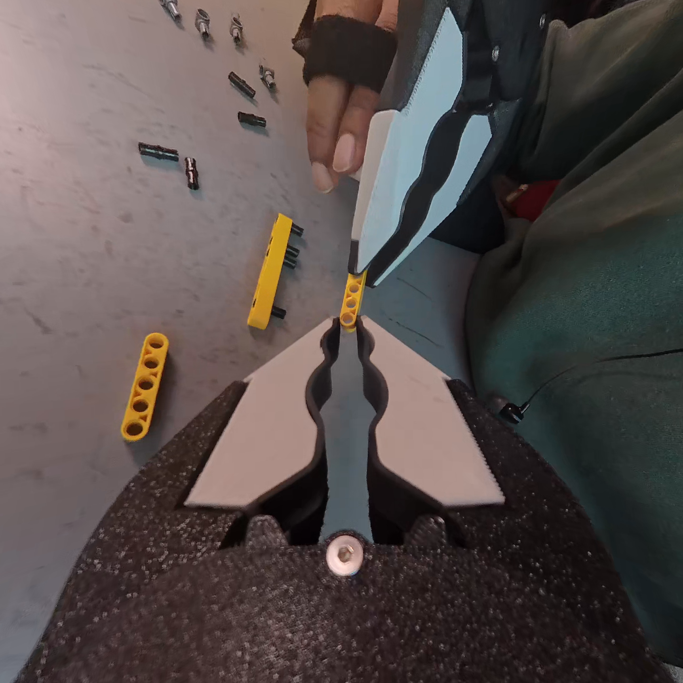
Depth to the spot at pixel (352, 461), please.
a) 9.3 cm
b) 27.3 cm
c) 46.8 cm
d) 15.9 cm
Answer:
d
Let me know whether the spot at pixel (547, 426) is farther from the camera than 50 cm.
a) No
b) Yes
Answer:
a
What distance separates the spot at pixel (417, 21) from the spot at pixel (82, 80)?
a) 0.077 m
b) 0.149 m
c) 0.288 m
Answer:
b
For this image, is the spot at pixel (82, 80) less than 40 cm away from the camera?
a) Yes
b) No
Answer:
a
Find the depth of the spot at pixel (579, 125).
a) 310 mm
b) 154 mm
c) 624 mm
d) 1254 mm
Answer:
a
